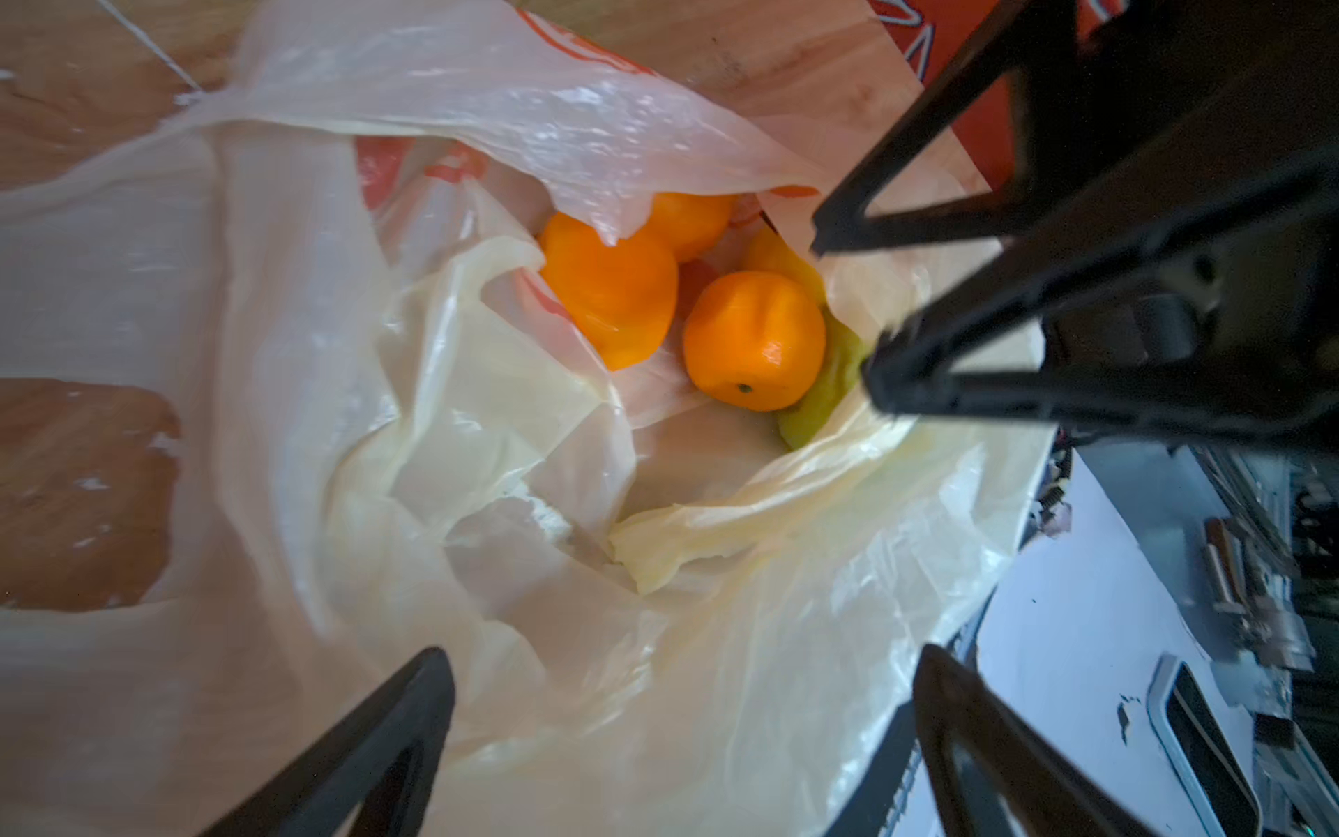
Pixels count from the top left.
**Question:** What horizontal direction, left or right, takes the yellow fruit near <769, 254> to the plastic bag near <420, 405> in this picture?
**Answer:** left

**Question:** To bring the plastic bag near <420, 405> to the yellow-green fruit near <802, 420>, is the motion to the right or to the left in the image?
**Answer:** right

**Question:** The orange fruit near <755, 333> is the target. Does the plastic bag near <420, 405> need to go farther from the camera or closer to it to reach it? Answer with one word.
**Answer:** farther

